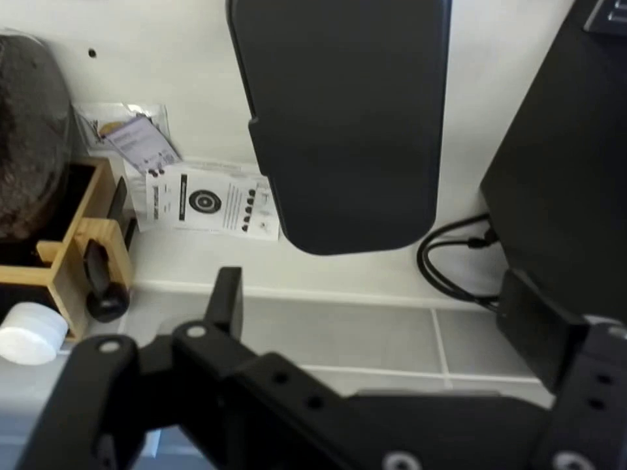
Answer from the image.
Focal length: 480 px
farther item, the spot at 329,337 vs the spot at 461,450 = spot at 329,337
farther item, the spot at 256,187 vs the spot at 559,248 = spot at 256,187
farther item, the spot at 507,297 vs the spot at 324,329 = spot at 324,329
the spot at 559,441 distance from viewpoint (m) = 0.08
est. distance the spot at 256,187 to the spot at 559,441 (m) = 0.57
